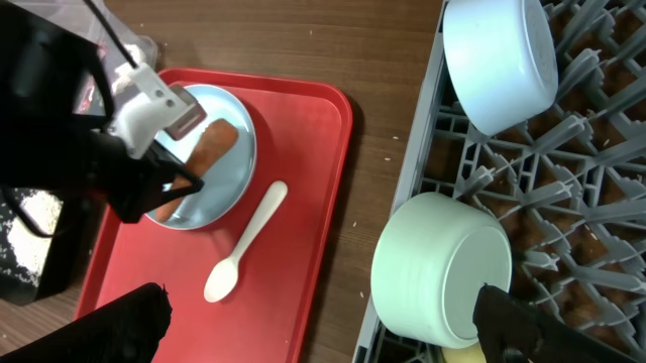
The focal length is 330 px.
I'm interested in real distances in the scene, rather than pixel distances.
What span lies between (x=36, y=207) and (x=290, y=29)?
45.1cm

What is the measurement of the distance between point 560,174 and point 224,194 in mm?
344

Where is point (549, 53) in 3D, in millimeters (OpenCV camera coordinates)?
(178, -98, 250)

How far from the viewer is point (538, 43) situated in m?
0.232

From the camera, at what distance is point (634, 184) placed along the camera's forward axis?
27.4cm

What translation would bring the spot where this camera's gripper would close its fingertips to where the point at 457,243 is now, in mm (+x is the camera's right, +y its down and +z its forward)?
(90, 6, 118)

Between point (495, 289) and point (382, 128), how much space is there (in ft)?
0.970

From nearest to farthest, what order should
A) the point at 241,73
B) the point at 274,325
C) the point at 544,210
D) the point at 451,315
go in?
the point at 451,315, the point at 544,210, the point at 274,325, the point at 241,73

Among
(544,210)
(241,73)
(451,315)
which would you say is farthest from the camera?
(241,73)

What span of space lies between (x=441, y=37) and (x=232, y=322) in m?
0.359

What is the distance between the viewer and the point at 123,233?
1.420 feet

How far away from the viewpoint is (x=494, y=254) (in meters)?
0.234

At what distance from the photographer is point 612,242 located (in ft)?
0.926

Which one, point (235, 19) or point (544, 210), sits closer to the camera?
point (544, 210)

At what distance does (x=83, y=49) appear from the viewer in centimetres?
22.6

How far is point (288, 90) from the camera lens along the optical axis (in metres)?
0.400

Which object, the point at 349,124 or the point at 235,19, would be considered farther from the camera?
the point at 235,19

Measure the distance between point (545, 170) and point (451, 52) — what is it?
0.158m

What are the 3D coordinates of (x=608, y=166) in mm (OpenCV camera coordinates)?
(260, -12, 292)

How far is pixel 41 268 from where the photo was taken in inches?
16.21

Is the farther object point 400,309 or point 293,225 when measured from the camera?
point 293,225

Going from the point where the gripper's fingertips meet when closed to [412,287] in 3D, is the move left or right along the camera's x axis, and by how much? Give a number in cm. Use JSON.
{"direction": "right", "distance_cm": 6.2}

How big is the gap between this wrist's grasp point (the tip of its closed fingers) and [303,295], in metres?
0.276

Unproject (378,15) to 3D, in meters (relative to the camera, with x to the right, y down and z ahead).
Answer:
(0.070, -0.200, 0.393)

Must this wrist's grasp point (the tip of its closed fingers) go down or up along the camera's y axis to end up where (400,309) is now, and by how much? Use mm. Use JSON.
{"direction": "down", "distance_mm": 54}

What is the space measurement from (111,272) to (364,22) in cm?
45.6

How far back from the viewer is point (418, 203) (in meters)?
0.244
